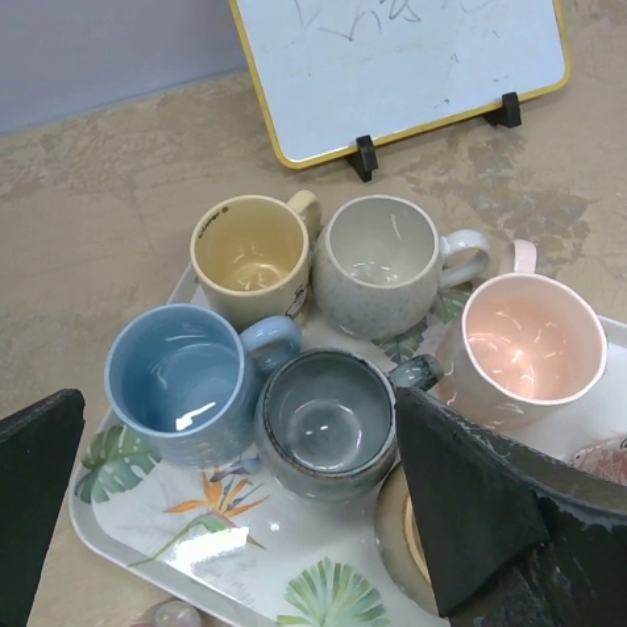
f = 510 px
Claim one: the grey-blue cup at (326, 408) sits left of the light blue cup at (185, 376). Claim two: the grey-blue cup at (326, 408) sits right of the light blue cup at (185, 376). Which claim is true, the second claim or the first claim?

The second claim.

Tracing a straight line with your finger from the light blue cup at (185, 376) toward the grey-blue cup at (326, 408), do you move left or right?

Right.

